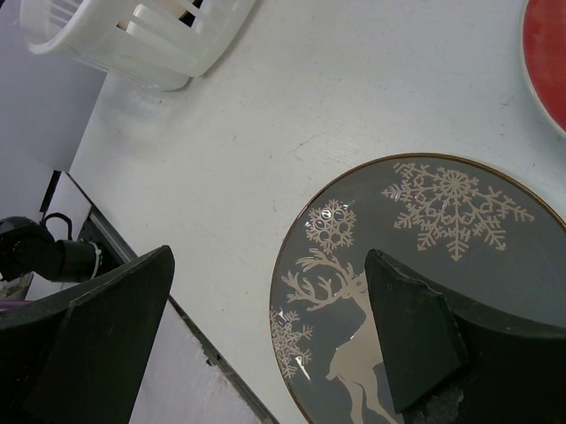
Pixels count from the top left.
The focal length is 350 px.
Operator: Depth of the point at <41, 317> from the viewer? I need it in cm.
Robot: 7.3
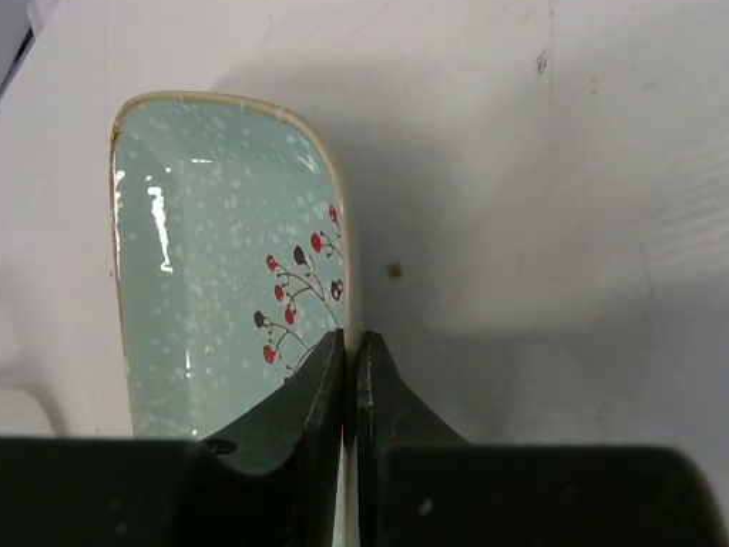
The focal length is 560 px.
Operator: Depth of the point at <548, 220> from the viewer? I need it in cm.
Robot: 14.3
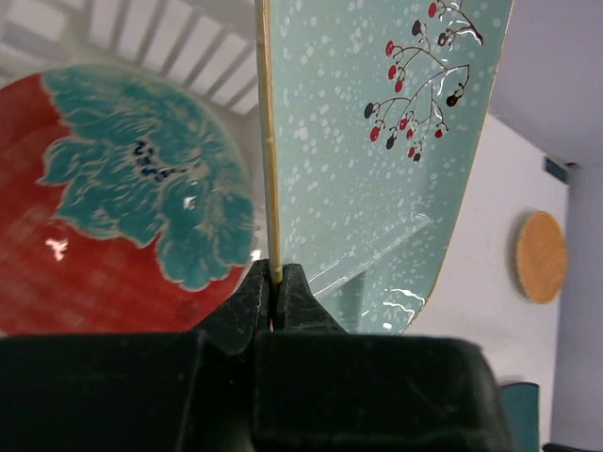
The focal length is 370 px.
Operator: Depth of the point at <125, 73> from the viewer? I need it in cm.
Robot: 26.3
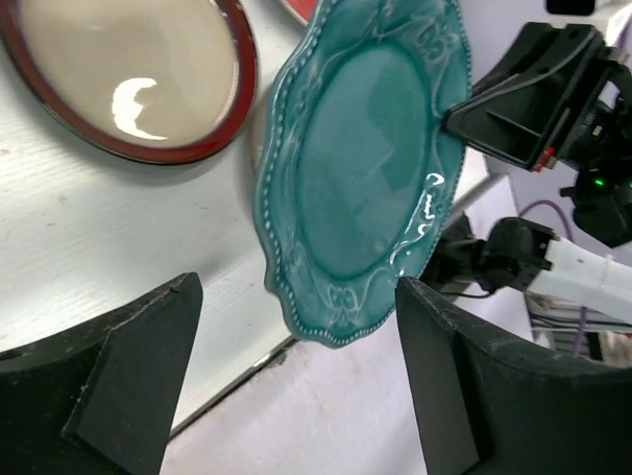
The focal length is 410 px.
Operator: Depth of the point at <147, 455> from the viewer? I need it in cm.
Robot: 10.4
